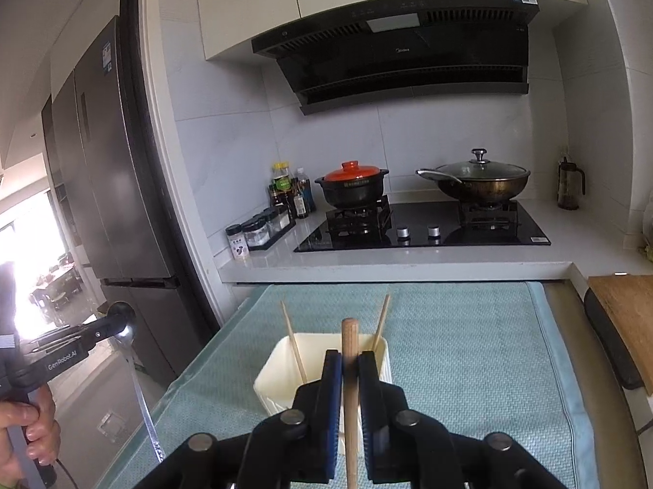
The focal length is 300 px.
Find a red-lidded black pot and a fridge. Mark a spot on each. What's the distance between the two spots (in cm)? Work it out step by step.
Red-lidded black pot: pixel (348, 187), depth: about 91.1 cm
Fridge: pixel (127, 235), depth: about 92.4 cm
Gap across the image: about 87.0 cm
Depth gap = 92.4 - 91.1 = 1.3 cm
Total distance = sqrt(gap across the image^2 + depth gap^2) = sqrt(87.0^2 + 1.3^2) = 87.0 cm
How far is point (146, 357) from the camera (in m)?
1.41
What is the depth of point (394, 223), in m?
0.98
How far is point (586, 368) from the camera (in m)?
0.38
